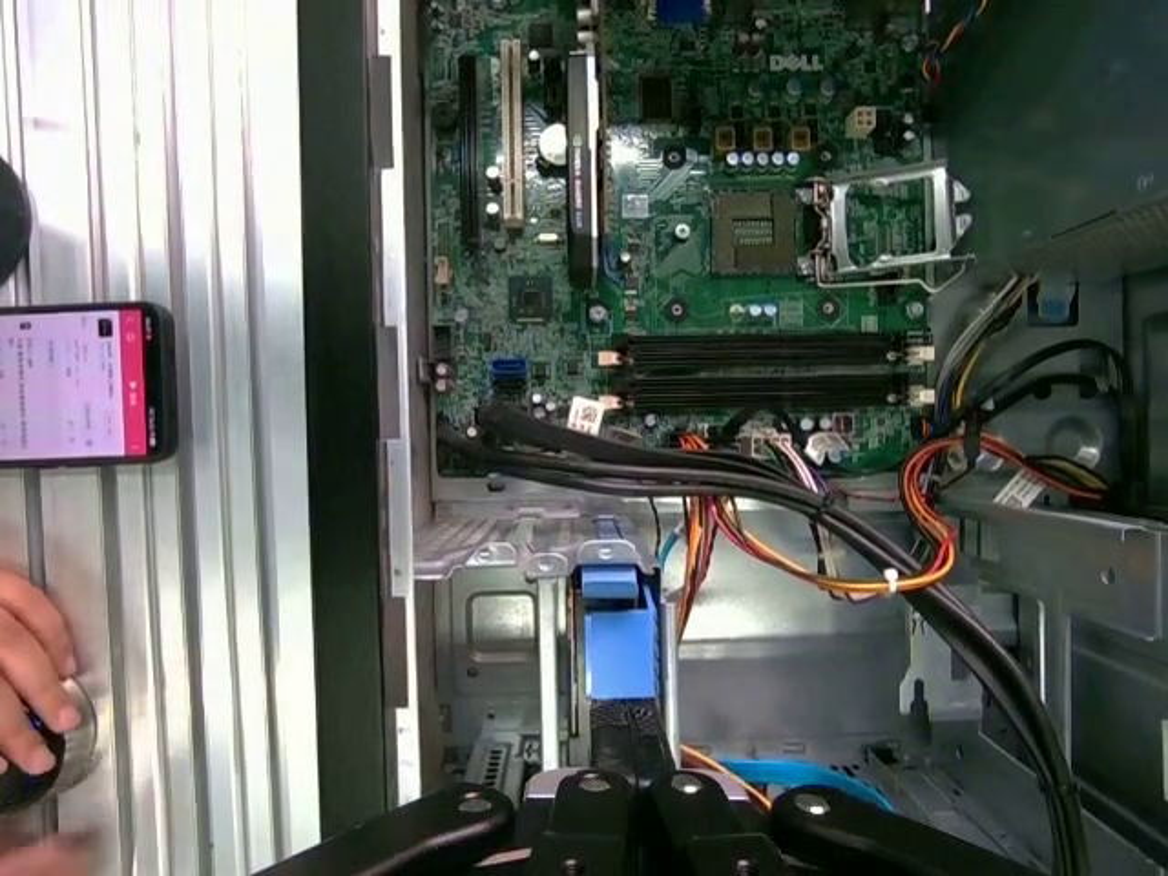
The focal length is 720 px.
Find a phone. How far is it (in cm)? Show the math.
Position in the image: (86, 369)
Endpoints: (83, 306), (90, 465)
Size in pixels = √((90 - 83)² + (465 - 306)²) = 159 px
Physical size ≈ 7.9 cm
Distance = focal length · physical size / size in pixels = 720 · 7.9 / 159 = 35.8 cm
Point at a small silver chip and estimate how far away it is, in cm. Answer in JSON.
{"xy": [634, 205], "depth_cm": 35.2}
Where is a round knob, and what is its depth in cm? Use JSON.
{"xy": [75, 771], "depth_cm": 35.7}
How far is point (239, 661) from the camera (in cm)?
37.1
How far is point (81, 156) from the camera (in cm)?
36.4
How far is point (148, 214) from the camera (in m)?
0.365
